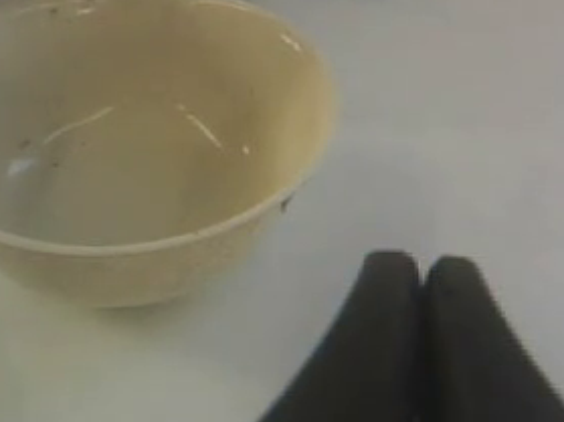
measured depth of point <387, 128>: 38.6 cm
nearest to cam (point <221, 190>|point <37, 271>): Point <37, 271>
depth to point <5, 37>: 33.7 cm
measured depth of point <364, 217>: 35.0 cm
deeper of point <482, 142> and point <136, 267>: Point <482, 142>
